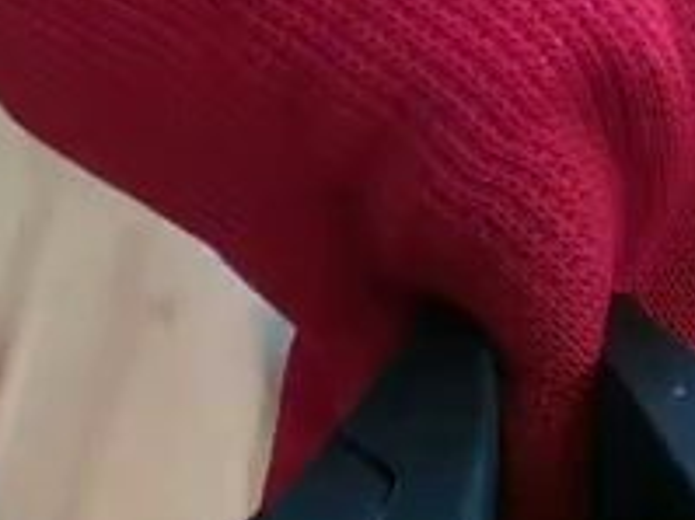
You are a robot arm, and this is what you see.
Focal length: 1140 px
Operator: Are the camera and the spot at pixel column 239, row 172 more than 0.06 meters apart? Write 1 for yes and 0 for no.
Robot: 1
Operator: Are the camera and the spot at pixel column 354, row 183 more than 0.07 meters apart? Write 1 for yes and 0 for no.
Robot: 1
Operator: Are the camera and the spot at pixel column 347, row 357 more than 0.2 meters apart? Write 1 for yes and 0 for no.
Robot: 0
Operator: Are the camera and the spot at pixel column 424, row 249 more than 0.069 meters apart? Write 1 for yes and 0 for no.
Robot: 1
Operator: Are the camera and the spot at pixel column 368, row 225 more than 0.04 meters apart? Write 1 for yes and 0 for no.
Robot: 1
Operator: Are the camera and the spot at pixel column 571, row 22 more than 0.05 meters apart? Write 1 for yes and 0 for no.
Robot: 1
